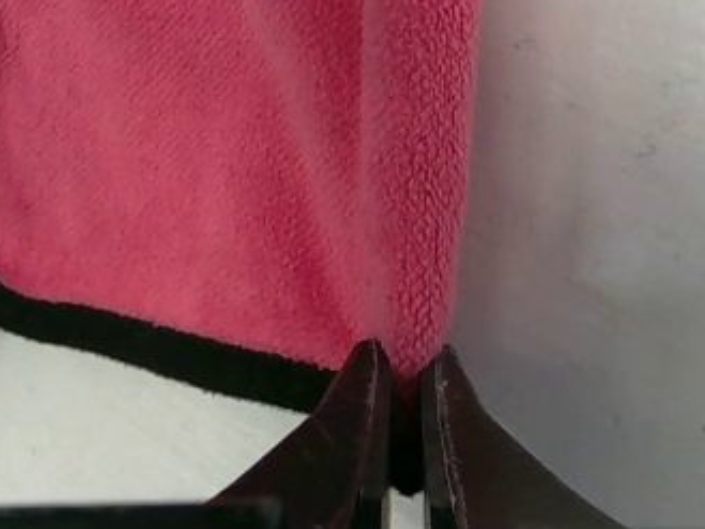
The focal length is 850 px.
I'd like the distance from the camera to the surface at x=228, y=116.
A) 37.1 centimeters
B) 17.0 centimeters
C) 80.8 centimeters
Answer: B)
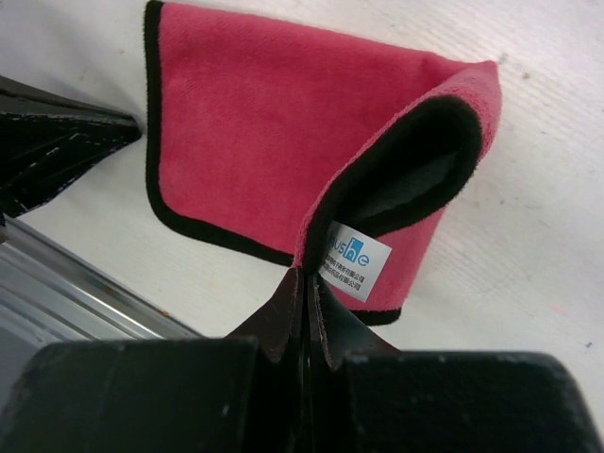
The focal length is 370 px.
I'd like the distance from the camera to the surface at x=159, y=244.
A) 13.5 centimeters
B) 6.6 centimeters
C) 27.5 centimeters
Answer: C)
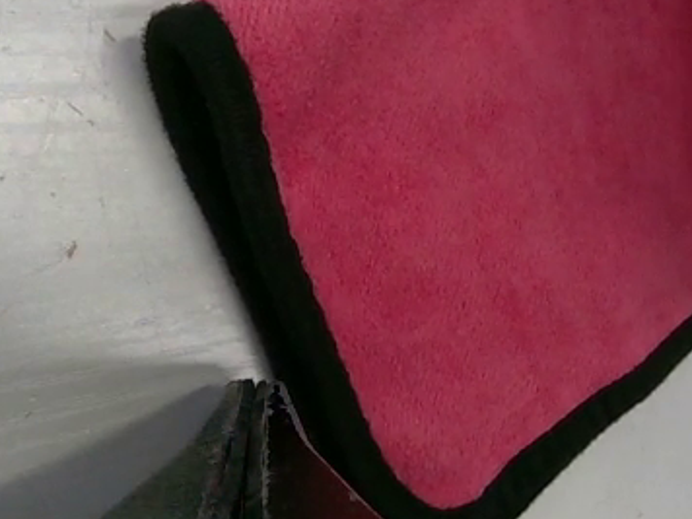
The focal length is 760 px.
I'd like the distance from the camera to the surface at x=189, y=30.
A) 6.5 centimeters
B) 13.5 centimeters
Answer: B)
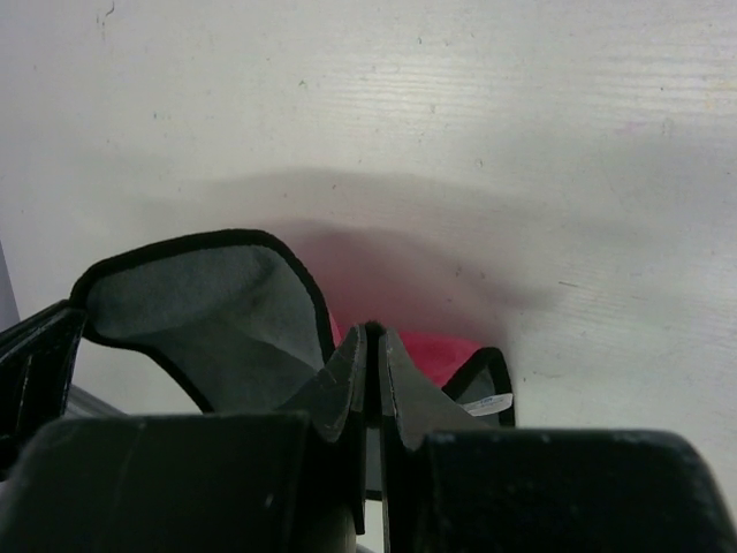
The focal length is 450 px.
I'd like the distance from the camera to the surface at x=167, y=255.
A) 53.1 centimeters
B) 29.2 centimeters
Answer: B)
